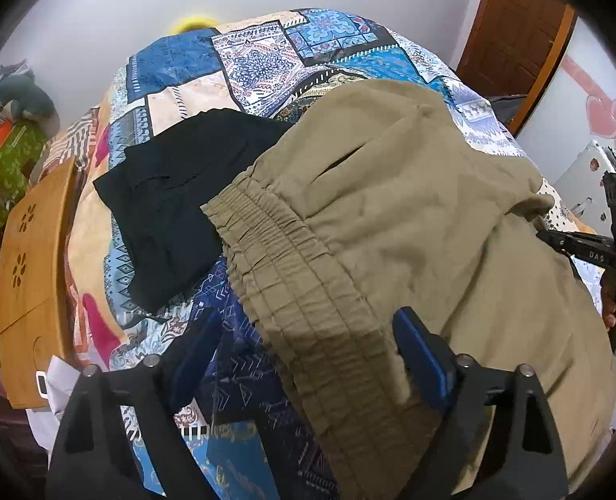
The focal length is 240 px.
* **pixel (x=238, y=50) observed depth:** 0.37 meters.
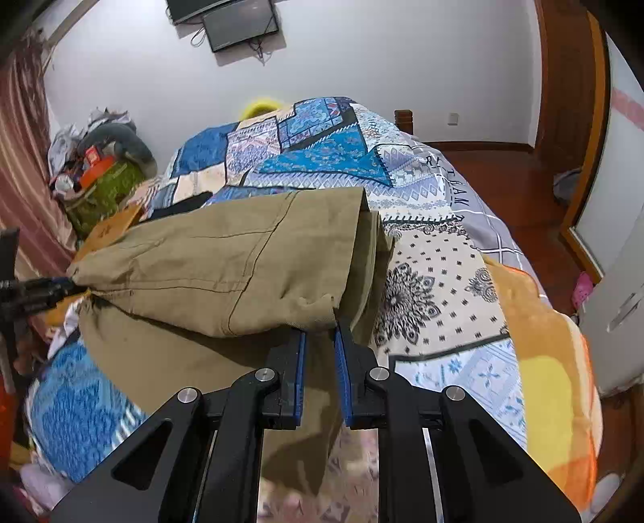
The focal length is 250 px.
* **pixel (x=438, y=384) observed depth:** 0.19 meters.
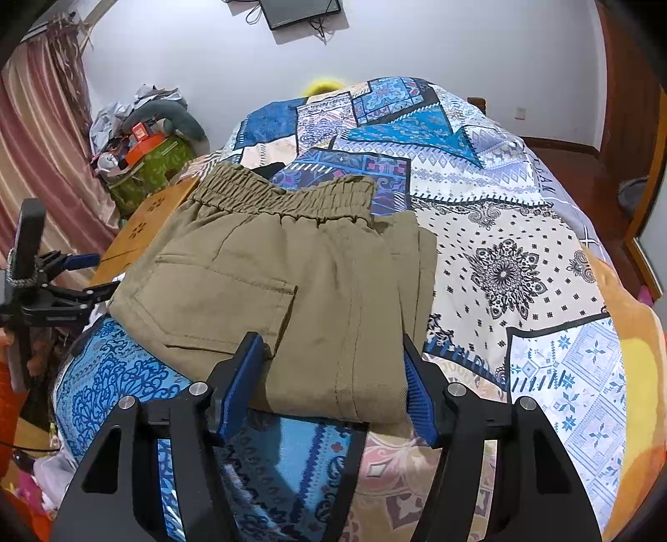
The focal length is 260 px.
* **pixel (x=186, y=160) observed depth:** 1.44 meters.
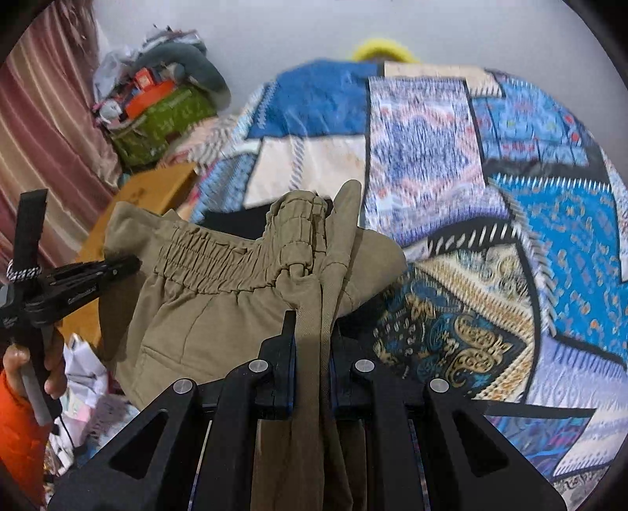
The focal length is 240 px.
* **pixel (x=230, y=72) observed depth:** 1.02 meters.
